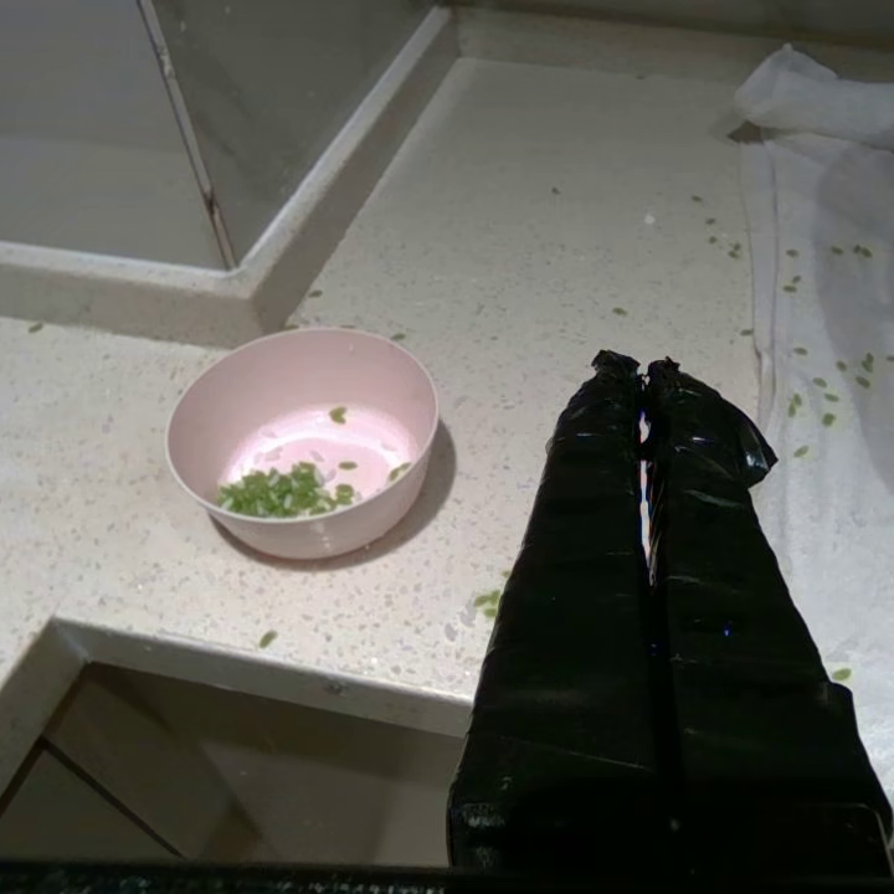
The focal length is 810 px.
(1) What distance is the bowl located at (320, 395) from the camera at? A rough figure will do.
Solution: Close to 0.41 metres.
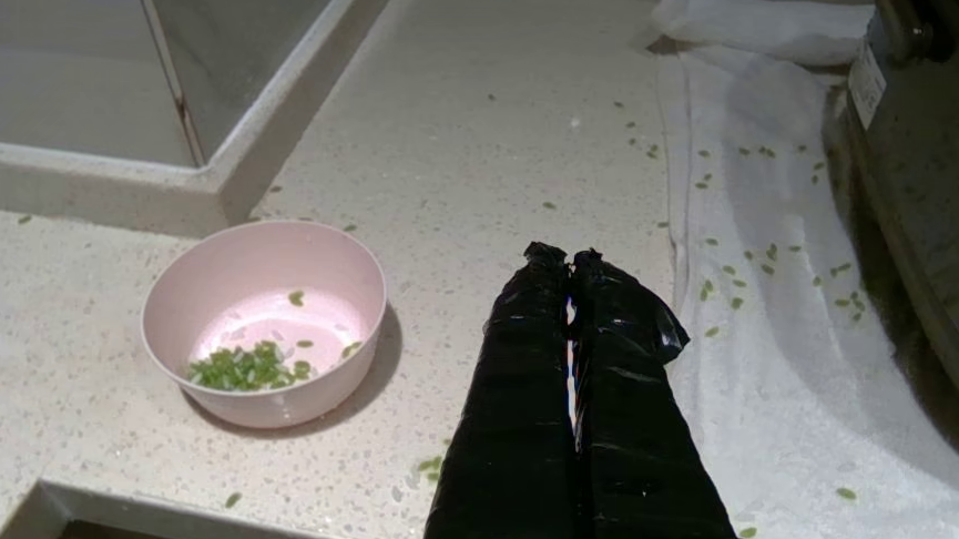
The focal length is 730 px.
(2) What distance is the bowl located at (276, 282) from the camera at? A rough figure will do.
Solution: Close to 0.41 metres.
